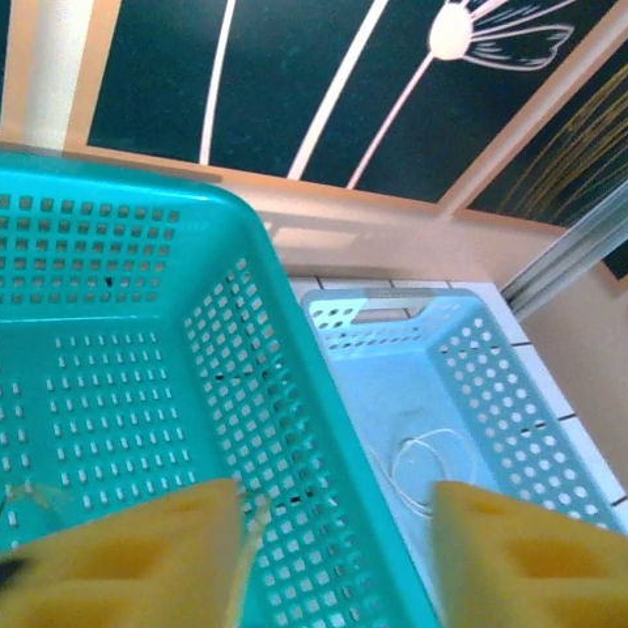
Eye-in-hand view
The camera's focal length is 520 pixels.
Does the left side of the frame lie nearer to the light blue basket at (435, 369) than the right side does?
no
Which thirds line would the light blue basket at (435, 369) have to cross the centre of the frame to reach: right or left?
left
